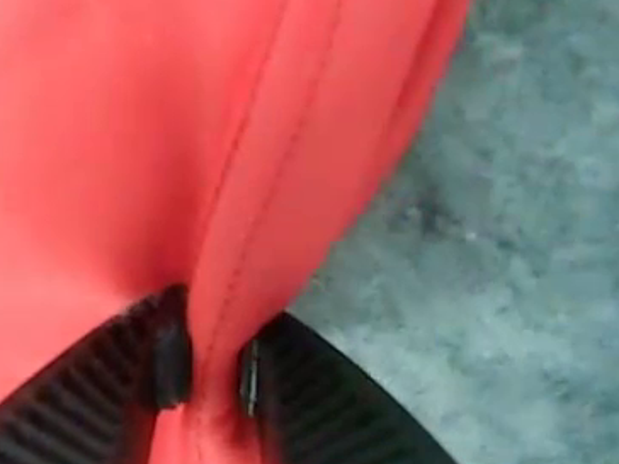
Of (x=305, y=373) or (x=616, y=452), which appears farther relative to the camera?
(x=616, y=452)

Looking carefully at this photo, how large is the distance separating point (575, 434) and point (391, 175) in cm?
5.7

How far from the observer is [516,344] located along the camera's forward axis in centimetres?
12.4

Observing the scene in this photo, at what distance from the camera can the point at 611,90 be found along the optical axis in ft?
0.347

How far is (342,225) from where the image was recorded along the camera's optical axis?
0.111m

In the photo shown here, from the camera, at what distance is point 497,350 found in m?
0.125

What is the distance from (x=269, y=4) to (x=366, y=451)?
0.187 ft

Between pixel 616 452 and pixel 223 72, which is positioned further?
pixel 616 452

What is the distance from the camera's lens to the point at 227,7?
9.8 cm

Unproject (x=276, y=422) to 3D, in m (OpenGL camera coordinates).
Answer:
(-0.004, -0.025, -0.101)

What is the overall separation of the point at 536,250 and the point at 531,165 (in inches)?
0.54

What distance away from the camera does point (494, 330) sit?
123 mm

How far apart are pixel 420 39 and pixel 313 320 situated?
4.6 cm

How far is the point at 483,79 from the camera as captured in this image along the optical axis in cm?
10.5

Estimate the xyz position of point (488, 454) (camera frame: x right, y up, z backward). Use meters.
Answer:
(0.030, -0.037, -0.134)

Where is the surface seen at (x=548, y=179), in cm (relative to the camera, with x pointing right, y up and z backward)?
(3.4, 0.8, -11.1)

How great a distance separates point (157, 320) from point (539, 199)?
0.059 m

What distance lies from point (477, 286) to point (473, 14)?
0.041m

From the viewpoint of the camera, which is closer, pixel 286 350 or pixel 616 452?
pixel 286 350

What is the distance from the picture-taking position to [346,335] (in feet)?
0.401

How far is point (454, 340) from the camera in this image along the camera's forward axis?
0.405ft
